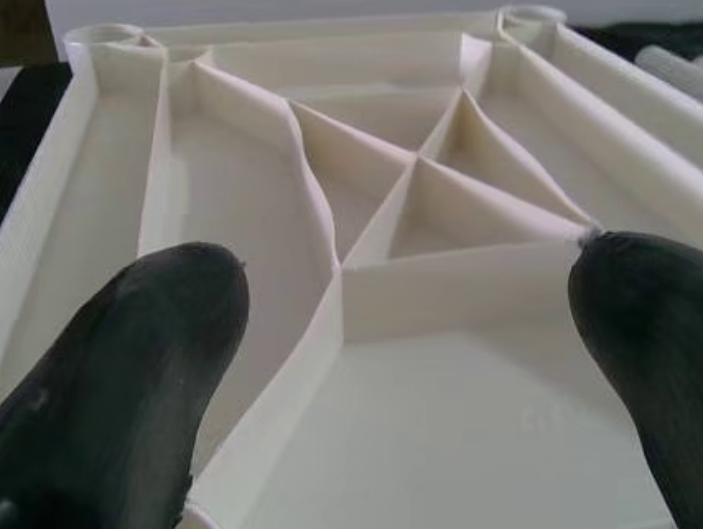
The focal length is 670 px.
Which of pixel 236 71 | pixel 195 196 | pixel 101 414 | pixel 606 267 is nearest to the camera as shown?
pixel 101 414

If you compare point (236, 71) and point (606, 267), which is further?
point (236, 71)

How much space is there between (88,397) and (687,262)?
0.224ft

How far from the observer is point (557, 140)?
323 mm

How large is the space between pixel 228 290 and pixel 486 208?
17.0 centimetres

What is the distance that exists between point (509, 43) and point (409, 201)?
20.4cm

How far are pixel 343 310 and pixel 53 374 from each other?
149 millimetres

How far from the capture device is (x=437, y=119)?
0.342 meters

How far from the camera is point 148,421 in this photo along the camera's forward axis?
6.7 cm

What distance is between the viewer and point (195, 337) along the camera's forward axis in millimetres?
81

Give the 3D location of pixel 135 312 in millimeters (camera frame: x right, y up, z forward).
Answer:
(-24, -5, 73)

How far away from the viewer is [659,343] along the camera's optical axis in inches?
3.02

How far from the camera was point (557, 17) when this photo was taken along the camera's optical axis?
0.449 meters

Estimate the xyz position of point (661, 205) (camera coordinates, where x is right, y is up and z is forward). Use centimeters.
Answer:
(12.6, 2.4, 26.5)

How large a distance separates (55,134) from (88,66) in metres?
0.083

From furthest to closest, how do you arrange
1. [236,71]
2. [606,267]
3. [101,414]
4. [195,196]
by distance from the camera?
1. [236,71]
2. [195,196]
3. [606,267]
4. [101,414]

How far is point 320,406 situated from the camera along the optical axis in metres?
0.183

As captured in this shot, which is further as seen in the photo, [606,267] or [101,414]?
[606,267]

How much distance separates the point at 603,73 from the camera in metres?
0.371

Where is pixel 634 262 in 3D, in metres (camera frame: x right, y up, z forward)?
(0.036, 0.000, 0.085)

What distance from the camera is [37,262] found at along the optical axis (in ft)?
0.788

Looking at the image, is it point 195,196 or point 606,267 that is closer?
point 606,267
